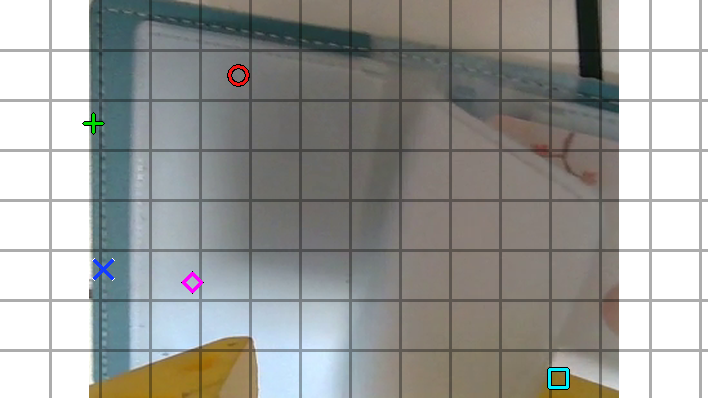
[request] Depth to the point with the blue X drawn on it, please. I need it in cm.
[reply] 15.6 centimetres
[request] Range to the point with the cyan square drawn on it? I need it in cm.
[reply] 7.7 centimetres
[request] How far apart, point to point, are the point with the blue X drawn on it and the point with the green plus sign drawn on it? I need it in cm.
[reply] 4.5 centimetres
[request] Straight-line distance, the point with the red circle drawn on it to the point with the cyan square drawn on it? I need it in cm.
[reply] 8.8 centimetres
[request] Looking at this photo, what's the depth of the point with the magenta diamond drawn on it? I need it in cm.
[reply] 14.1 centimetres
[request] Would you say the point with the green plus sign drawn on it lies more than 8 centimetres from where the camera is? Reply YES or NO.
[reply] YES
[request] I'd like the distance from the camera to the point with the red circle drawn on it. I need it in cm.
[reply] 11.5 centimetres
